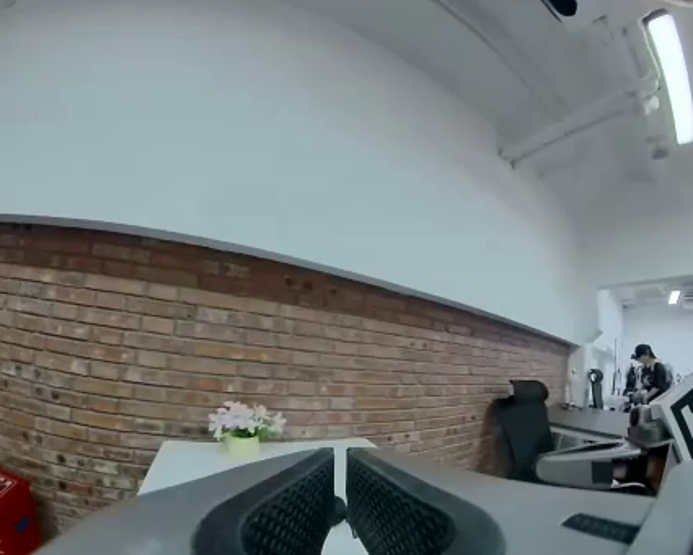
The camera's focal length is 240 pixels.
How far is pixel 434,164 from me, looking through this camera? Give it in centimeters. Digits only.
131.7
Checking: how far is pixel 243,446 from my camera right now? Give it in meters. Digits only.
0.593
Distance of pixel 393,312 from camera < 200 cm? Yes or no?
Yes.
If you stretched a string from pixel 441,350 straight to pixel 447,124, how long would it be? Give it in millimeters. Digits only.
1436
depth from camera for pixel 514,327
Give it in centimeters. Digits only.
162.7
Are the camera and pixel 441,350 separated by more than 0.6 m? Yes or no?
Yes.
